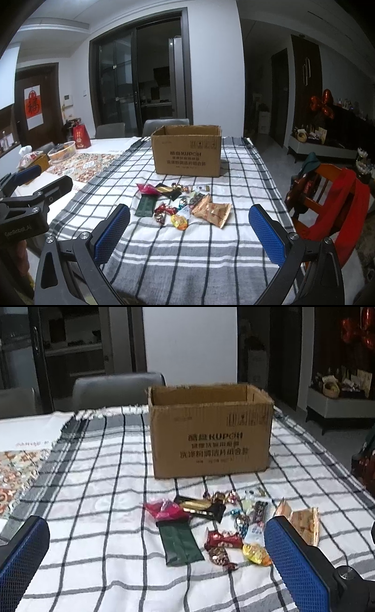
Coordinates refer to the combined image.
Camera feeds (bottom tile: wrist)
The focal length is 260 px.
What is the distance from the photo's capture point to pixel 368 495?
437 mm

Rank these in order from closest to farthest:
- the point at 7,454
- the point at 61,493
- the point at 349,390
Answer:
the point at 61,493, the point at 7,454, the point at 349,390

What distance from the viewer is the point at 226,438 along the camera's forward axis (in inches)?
18.97

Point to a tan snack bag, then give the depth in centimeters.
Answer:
(304, 523), 36.0 centimeters

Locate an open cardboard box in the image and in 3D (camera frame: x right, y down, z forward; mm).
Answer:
(210, 433), at (43, -47, 473)

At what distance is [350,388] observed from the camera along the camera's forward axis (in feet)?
7.278

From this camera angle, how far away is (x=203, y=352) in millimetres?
1558

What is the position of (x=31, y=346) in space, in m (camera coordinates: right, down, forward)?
(-1.089, -0.792, 1.474)

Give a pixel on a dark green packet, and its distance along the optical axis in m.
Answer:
[179,542], 0.364 m

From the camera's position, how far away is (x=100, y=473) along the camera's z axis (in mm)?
537

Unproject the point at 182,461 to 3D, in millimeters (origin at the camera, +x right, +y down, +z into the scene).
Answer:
(-9, 5, 498)

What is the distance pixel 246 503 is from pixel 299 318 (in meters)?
2.910

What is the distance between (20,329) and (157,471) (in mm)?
1693

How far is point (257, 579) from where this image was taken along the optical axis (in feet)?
1.023

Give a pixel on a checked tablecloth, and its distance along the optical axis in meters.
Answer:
[117, 605], 0.276 meters

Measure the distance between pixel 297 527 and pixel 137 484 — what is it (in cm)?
30.3

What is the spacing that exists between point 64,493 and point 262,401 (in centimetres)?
44.1

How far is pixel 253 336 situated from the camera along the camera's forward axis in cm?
354.7

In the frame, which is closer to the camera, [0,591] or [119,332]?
[0,591]

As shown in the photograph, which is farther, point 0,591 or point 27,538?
point 27,538

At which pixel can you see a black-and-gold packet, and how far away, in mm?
(202, 507), 426 mm

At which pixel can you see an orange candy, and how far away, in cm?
(256, 554), 33.1 cm

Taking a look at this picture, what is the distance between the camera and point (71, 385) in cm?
335.7
